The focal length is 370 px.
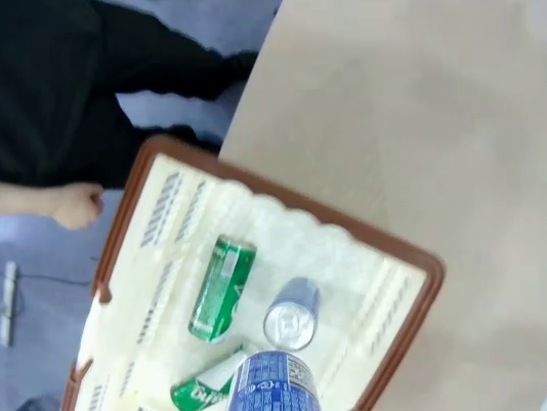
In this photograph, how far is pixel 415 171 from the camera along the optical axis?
38.4 cm

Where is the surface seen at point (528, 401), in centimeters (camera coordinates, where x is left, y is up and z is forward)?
(-38.7, -29.2, 41.0)

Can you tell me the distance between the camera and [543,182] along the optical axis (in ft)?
1.18

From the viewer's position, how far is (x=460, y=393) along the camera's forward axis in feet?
1.41

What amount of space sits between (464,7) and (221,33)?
0.90 metres

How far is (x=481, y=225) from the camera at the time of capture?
15.06 inches

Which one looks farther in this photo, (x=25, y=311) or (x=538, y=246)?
(x=25, y=311)

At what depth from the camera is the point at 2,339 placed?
1.27m

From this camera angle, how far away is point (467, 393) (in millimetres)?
427

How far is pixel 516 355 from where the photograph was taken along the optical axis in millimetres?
409

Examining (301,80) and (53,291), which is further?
(53,291)

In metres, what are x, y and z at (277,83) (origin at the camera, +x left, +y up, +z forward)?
(-0.004, 0.131, 0.386)

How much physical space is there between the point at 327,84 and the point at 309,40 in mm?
53

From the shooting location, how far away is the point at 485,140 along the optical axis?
0.36m

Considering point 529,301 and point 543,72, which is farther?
point 529,301

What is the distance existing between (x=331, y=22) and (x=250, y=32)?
0.80m

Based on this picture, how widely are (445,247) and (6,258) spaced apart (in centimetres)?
145.7

